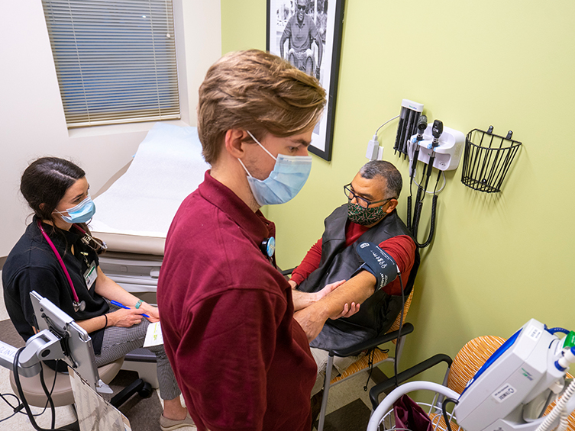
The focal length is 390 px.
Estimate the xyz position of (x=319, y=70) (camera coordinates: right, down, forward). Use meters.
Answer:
(0.17, -0.77, 2.06)

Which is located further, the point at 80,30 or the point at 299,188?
the point at 80,30

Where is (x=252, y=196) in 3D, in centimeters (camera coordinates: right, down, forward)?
(-8, -4, 83)

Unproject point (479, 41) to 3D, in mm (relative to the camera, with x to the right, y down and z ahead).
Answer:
(635, -577, 1277)

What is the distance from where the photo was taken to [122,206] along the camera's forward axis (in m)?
2.45

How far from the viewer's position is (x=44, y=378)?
1.52 metres

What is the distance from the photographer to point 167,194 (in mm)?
2650

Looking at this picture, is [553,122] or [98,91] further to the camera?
[98,91]

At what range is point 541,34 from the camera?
3.64 ft

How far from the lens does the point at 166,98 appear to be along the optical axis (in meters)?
3.47

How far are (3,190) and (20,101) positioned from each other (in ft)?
2.16

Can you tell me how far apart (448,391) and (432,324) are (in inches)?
19.5

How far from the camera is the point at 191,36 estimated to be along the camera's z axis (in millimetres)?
3125

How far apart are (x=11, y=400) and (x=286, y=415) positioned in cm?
177

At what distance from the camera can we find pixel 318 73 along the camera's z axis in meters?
2.07

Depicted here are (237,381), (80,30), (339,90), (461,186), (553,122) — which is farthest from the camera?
(80,30)

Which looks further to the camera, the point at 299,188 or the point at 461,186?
the point at 461,186

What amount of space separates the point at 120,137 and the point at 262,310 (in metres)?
2.92

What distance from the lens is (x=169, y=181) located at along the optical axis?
280 cm

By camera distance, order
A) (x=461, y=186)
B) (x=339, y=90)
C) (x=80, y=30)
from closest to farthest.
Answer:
(x=461, y=186) < (x=339, y=90) < (x=80, y=30)

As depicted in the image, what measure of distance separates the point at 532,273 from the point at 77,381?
56.1 inches

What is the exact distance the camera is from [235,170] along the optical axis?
30.9 inches

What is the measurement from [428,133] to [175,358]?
48.3 inches
